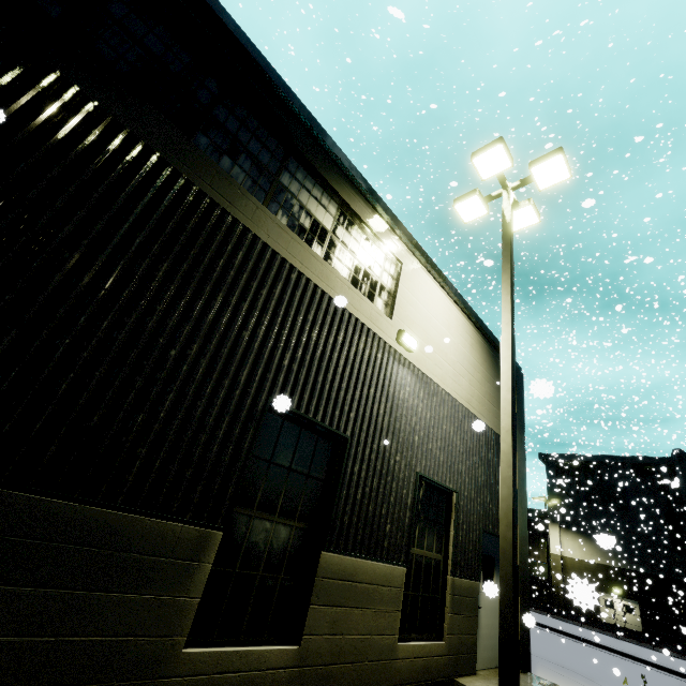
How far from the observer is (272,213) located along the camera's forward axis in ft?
17.0

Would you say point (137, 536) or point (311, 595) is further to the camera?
point (311, 595)

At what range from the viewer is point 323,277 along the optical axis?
550 cm

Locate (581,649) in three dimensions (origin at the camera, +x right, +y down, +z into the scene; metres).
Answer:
(11.14, 14.29, 16.02)

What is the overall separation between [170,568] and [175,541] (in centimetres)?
23

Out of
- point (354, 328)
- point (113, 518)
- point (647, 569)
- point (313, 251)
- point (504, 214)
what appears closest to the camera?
point (113, 518)

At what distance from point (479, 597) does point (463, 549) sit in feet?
4.59

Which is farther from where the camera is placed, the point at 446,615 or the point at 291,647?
the point at 446,615

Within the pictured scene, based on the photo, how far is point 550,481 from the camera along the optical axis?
40719mm

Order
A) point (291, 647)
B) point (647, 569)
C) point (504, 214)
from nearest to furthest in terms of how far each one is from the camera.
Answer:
point (291, 647) < point (504, 214) < point (647, 569)

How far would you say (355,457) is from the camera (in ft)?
17.3

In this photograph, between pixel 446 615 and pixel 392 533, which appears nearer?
pixel 392 533

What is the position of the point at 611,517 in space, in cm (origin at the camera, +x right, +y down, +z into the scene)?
(2816, 1827, 3597)

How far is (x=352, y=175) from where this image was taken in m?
6.44

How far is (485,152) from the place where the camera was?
739 centimetres

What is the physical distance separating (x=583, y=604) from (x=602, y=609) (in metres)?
46.0

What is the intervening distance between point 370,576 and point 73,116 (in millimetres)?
6641

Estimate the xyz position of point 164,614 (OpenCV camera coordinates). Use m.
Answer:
(-1.64, 2.49, 3.15)

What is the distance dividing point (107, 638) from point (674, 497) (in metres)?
47.8

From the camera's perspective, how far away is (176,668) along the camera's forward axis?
3.14 metres

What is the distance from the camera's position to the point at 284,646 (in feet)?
13.0

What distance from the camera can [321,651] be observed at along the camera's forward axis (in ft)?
13.9

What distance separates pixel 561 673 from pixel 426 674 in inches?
265
